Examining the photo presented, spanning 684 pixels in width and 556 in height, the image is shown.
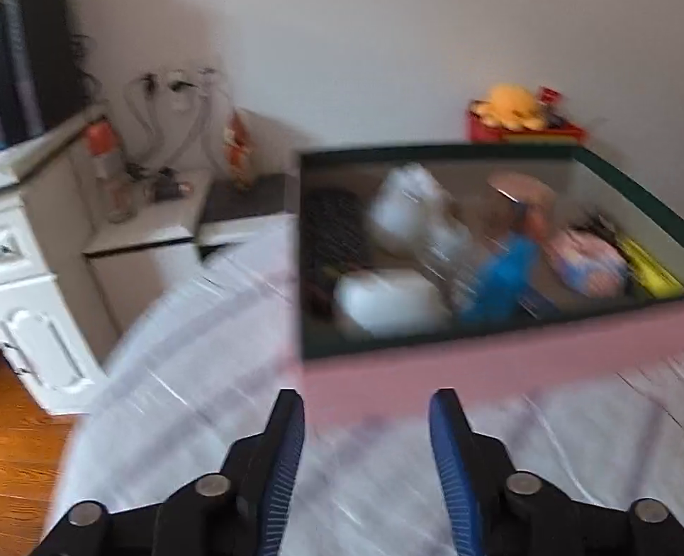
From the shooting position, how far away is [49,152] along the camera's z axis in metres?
0.799

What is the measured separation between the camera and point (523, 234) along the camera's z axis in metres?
0.297

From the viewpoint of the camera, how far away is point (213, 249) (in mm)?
1029

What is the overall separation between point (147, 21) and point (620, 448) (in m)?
1.346

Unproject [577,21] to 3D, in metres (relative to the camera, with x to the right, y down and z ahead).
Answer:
(0.770, -0.865, 1.118)

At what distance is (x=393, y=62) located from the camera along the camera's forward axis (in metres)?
1.169

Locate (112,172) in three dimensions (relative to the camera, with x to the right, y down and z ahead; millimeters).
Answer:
(-573, -263, 960)

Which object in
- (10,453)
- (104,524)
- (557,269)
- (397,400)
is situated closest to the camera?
(104,524)

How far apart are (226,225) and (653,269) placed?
0.955 metres

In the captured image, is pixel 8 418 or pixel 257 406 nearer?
pixel 257 406

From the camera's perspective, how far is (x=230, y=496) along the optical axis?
74 mm

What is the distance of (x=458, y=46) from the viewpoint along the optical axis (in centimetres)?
115.7

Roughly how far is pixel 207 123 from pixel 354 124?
44.1 centimetres

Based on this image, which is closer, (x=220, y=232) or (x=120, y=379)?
(x=120, y=379)

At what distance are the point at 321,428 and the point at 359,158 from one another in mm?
243

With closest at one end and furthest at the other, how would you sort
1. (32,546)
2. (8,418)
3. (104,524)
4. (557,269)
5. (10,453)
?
(104,524) < (557,269) < (32,546) < (10,453) < (8,418)

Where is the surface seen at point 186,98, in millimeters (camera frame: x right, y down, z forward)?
(-452, -519, 1135)

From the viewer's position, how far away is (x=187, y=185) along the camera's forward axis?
1.117 meters

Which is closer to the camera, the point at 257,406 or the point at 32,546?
the point at 257,406

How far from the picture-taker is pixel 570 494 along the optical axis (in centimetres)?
16.1

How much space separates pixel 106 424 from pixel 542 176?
416 mm

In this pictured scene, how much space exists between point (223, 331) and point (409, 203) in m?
0.149

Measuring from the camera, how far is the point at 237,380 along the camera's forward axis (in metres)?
0.232
